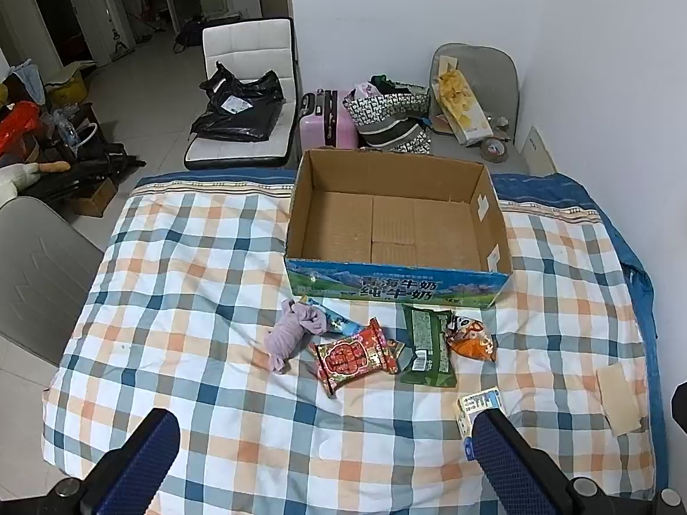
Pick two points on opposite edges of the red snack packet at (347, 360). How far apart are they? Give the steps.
Real size ≈ 10.5 cm
Opposite edges: (317, 373), (387, 344)
Size in the image = √((387 − 317)² + (373 − 344)²) = 76 px
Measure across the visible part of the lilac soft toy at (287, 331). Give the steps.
Real size ≈ 9.3 cm
Opposite edges: (266, 350), (316, 307)
Size in the image = √((316 − 266)² + (350 − 307)²) = 66 px
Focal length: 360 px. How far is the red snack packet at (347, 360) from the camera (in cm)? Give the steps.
Distance from the camera = focal length × real size / size in the image = 360 × 10.5 / 76 = 49.7 cm
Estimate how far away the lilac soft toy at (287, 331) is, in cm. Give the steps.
Distance from the camera = focal length × real size / size in the image = 360 × 9.3 / 66 = 50.7 cm
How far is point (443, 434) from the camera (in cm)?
45.6
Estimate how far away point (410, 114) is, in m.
1.206
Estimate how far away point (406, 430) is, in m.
0.461
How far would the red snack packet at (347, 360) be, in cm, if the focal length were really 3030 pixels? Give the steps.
Distance from the camera = focal length × real size / size in the image = 3030 × 10.5 / 76 = 418.6 cm
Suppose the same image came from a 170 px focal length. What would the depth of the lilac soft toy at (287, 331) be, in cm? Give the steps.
Distance from the camera = focal length × real size / size in the image = 170 × 9.3 / 66 = 24.0 cm
